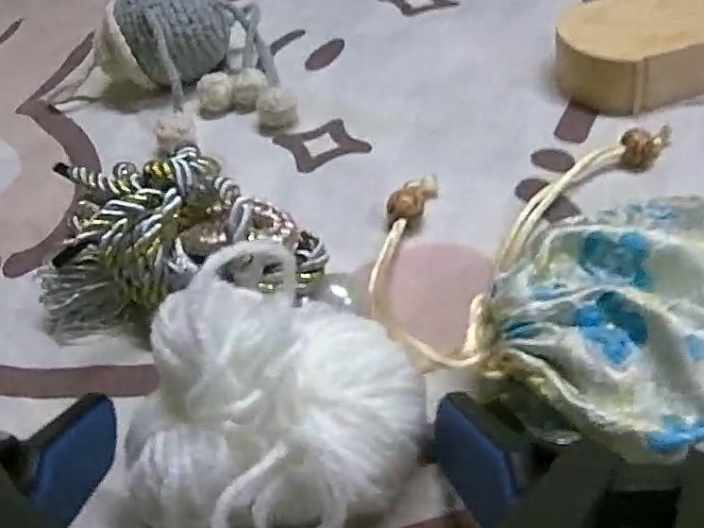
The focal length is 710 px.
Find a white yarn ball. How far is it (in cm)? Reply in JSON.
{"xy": [266, 408], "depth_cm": 11.7}
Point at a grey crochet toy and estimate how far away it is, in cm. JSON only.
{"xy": [172, 35], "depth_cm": 26.5}
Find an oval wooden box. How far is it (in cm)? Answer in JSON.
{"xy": [658, 44], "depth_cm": 21.1}
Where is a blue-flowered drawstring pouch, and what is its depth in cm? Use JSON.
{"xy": [672, 323], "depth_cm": 13.2}
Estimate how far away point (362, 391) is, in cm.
12.2
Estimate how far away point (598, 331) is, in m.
0.141
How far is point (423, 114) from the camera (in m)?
0.244
